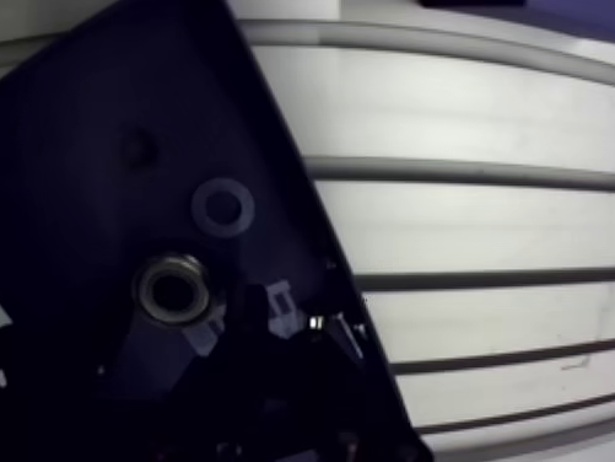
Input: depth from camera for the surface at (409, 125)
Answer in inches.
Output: Looks like 6.7 inches.
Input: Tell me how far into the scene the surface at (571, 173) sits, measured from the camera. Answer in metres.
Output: Roughly 0.192 metres.
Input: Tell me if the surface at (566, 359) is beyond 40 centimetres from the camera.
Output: No.
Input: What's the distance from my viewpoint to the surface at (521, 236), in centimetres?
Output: Depth: 19.7 centimetres.
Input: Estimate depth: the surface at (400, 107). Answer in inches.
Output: It's roughly 6.6 inches from the lens.
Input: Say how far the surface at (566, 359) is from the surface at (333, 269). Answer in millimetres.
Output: roughly 165 millimetres
